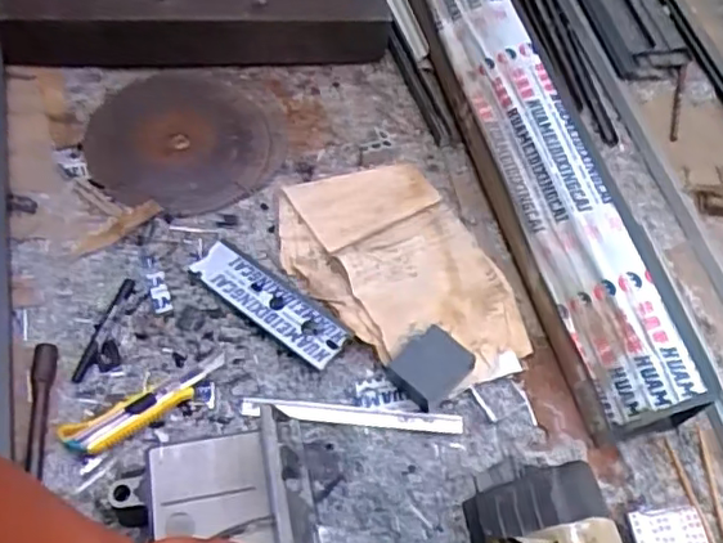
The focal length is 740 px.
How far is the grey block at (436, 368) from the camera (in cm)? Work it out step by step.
Edges: (456, 340), (405, 395)
Actual size across the view ≈ 8.3 cm
Size in pixels = √((456 - 405)² + (395 - 340)²) = 75 px
Depth = focal length · actual size / size in pixels = 740 · 8.3 / 75 = 81.9 cm
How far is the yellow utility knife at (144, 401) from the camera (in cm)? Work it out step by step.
Edges: (59, 440), (224, 363)
Actual size across the view ≈ 19.2 cm
Size in pixels = √((224 - 59)² + (440 - 363)²) = 182 px
Depth = focal length · actual size / size in pixels = 740 · 19.2 / 182 = 78.1 cm
